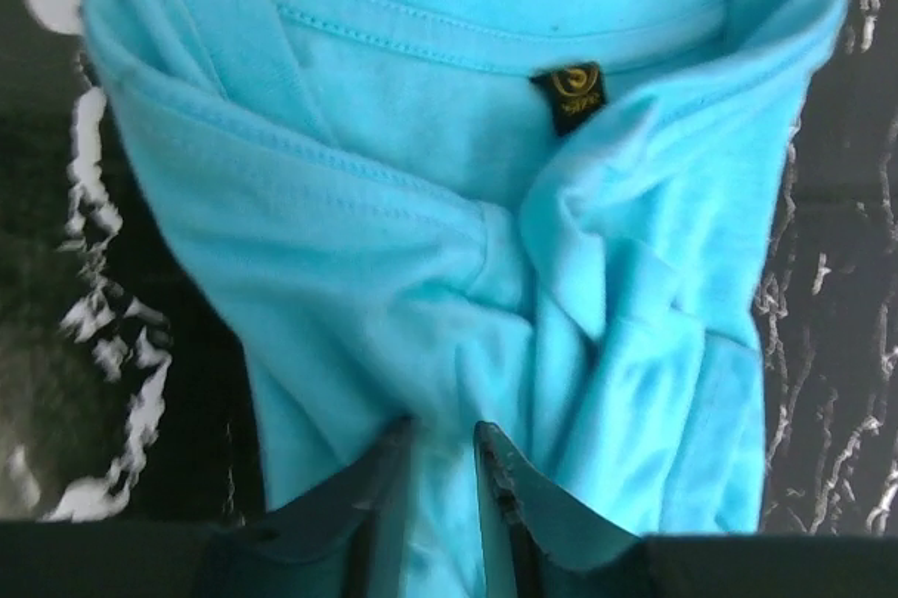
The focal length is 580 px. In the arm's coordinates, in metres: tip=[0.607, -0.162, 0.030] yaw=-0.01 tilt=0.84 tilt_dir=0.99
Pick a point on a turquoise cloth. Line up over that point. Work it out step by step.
Turquoise cloth: pixel (362, 183)
Where the gripper would land: (440, 434)
Offset right in the image ≈ -0.024 m
Offset up in the image ≈ 0.061 m
Image right, in the arm's axes = (cos(yaw), sin(yaw)) = (cos(-0.01), sin(-0.01)) = (1.000, -0.010)
Image up, in the arm's axes = (-sin(yaw), cos(yaw)) = (0.010, 1.000)
Move = offset right × image right + offset up × image up = -0.024 × (1.000, -0.010) + 0.061 × (0.010, 1.000) = (-0.023, 0.061) m
New position = tip + move = (0.607, -0.162) + (-0.023, 0.061) = (0.584, -0.101) m
Length of the move = √((-0.023)² + 0.061²) = 0.065 m
Already lined up (within 0.02 m)? 0.065 ≥ 0.02, so no
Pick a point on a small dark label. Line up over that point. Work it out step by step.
Small dark label: pixel (575, 92)
Where the gripper would land: (440, 434)
Offset right in the image ≈ 0.038 m
Offset up in the image ≈ 0.087 m
Image right, in the arm's axes = (cos(yaw), sin(yaw)) = (cos(-0.01), sin(-0.01)) = (1.000, -0.010)
Image up, in the arm's axes = (-sin(yaw), cos(yaw)) = (0.010, 1.000)
Move = offset right × image right + offset up × image up = 0.038 × (1.000, -0.010) + 0.087 × (0.010, 1.000) = (0.039, 0.087) m
New position = tip + move = (0.607, -0.162) + (0.039, 0.087) = (0.646, -0.075) m
Length of the move = √(0.039² + 0.087²) = 0.095 m
Already lined up (within 0.02 m)? 0.095 ≥ 0.02, so no
